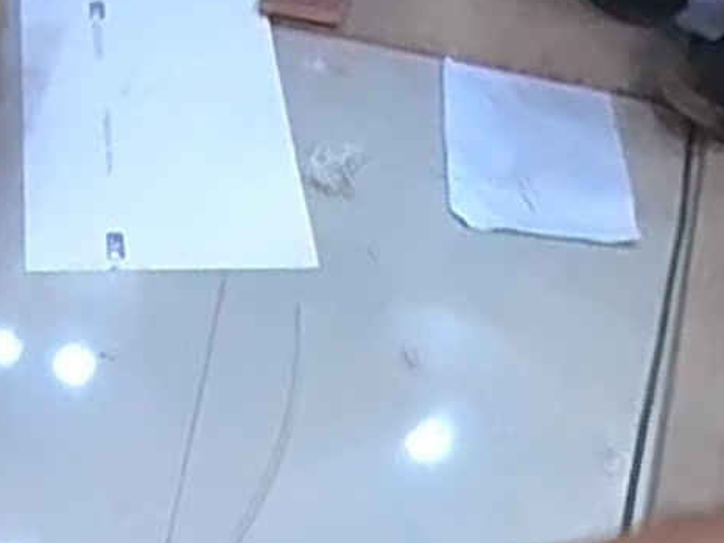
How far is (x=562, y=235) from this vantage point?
1.36m

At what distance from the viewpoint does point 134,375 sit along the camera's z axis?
3.650ft

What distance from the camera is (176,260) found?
47.60 inches

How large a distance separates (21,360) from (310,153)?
0.43 meters

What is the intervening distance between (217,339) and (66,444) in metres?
0.20

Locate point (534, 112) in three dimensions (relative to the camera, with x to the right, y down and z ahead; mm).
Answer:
(190, -184, 1482)

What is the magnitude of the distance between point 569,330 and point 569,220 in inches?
5.23

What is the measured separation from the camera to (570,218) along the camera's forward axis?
1.38 metres

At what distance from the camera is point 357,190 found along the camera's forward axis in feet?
4.35

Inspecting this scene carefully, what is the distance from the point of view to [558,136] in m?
1.46

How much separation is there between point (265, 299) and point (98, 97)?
0.34 meters

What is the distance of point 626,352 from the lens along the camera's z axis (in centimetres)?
130.4

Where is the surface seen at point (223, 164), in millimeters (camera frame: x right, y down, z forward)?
(-160, -122, 1297)

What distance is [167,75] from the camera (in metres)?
1.38

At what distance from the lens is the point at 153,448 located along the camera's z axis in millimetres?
1051

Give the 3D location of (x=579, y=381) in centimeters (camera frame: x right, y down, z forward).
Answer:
(22.2, 12.3, 130.5)
